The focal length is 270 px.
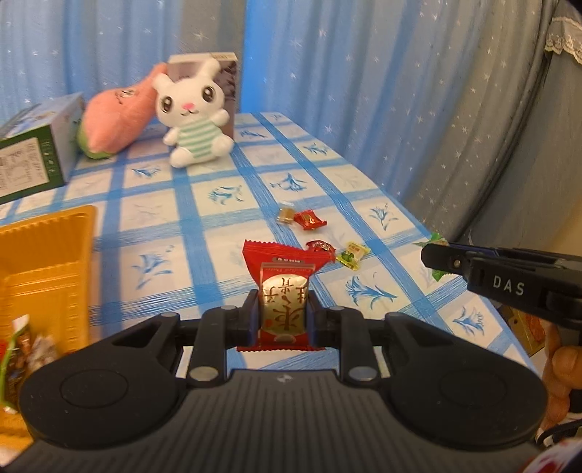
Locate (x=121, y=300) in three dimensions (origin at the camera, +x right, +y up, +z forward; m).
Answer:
(-0.181, -0.078, 0.257)

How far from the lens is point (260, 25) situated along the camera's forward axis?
1.914 feet

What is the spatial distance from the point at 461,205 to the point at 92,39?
1548mm

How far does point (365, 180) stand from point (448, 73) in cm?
65.4

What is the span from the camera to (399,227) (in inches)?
16.27

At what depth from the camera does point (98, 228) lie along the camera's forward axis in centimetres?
32.3

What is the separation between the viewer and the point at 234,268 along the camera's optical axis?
316mm

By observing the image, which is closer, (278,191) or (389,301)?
(389,301)

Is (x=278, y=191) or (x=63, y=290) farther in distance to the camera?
(x=278, y=191)

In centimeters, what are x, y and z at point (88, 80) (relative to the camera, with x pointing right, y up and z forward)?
(-56.9, 43.7, 54.7)

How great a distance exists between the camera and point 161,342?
0.073m

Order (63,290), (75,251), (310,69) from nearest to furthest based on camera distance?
(63,290), (75,251), (310,69)

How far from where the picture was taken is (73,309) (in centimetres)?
23.1

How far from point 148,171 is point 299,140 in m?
0.335

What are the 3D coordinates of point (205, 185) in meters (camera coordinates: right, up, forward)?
(-0.127, 0.072, 0.425)

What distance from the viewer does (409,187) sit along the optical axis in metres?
1.074

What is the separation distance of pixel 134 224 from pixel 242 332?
318 mm

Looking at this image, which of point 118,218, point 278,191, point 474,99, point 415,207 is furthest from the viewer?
point 415,207

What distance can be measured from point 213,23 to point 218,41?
0.178 ft

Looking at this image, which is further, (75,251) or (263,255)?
(75,251)

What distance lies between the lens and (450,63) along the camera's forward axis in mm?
680

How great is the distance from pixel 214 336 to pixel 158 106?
0.458 m

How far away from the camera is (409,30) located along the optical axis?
1.966 ft
